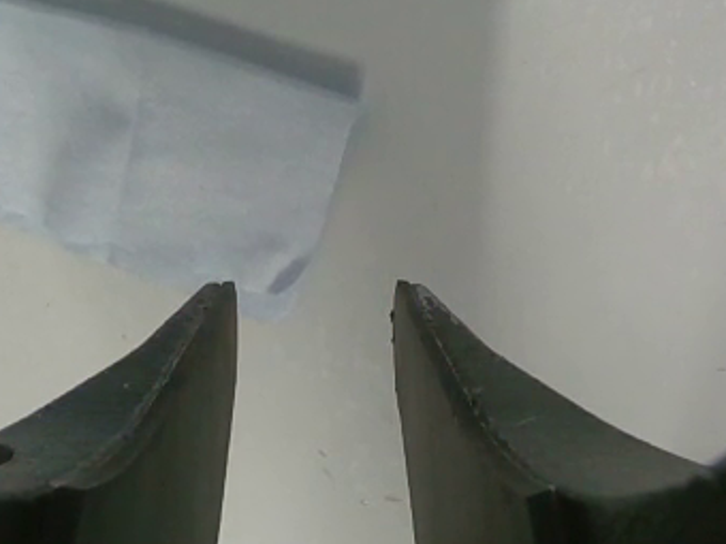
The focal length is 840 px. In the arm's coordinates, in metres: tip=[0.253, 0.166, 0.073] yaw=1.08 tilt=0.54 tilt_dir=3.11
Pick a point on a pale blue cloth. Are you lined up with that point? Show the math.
Pale blue cloth: at (75, 126)
Going straight down, the gripper lands at: (377, 183)
Gap right in the image ≈ -0.078 m
Gap up in the image ≈ 0.010 m
Image right, in the arm's axes = (cos(yaw), sin(yaw)) = (cos(1.08), sin(1.08)) = (0.471, 0.882)
Image up, in the arm's axes = (-sin(yaw), cos(yaw)) = (-0.882, 0.471)
Move = gap right * image right + gap up * image up = -0.078 * (0.471, 0.882) + 0.010 * (-0.882, 0.471) = (-0.046, -0.064) m
New position = tip + move = (0.253, 0.166) + (-0.046, -0.064) = (0.207, 0.102) m
Length of the move = sqrt((-0.046)^2 + (-0.064)^2) = 0.079 m
Lined up (within 0.02 m)? 0.079 >= 0.02, so no
